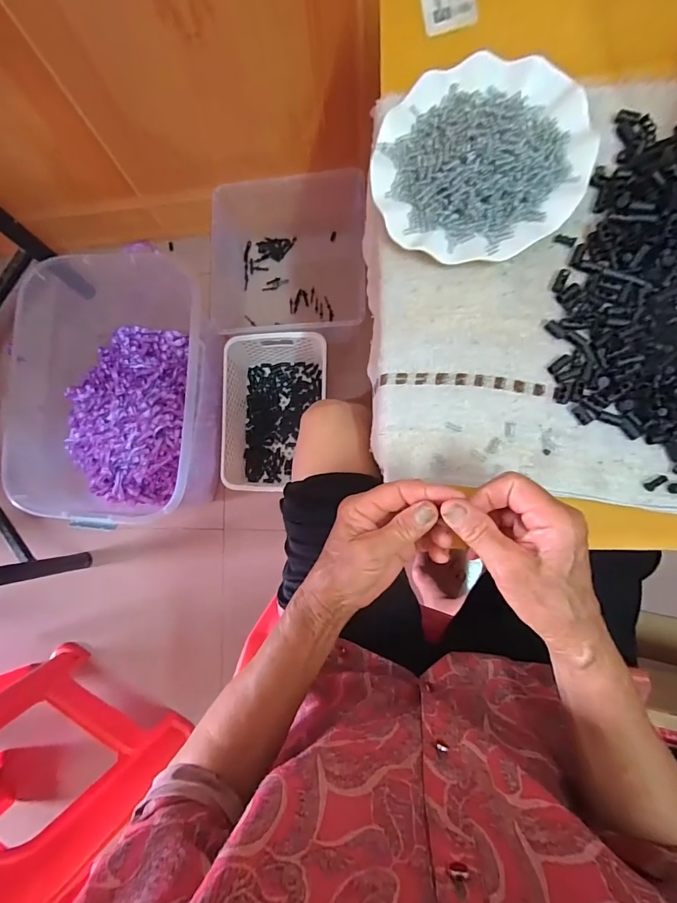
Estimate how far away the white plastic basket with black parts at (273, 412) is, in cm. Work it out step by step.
Edges: (275, 333), (271, 491)
True size: about 33.5 cm
Apparent size = sqrt((275 - 271)^2 + (491 - 333)^2) = 158 px
Focal length: about 410 px
Distance from the camera = focal length * true size / apparent size = 410 * 33.5 / 158 = 86.9 cm
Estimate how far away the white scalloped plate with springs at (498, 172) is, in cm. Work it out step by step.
Edges: (371, 158), (597, 158)
True size: about 20.0 cm
Apparent size = 597 - 371 = 226 px
Distance from the camera = focal length * true size / apparent size = 410 * 20.0 / 226 = 36.3 cm
